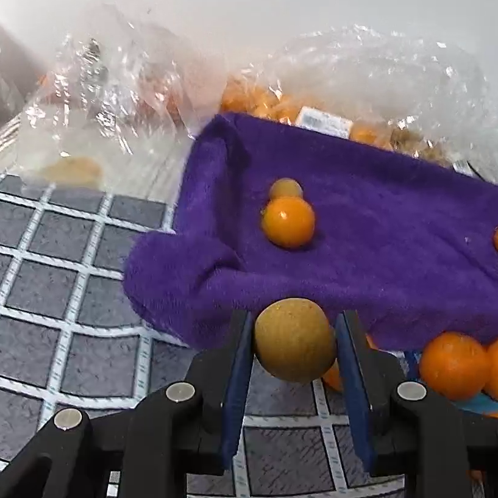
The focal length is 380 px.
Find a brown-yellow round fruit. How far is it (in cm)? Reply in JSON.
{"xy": [294, 345], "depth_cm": 10.5}
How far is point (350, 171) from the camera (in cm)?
35.2
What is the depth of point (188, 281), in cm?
15.0
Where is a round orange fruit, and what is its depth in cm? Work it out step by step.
Position in the image: (288, 224)
Edges: (261, 222), (314, 222)
Span in the image = 314 − 261 = 53 px
True span ≈ 3.4 cm
Distance from the camera = focal length × true span ÷ span in the image = 380 × 3.4 ÷ 53 = 24.4 cm
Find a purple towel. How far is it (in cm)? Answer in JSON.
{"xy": [403, 249], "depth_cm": 28.2}
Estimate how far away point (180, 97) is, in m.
0.305
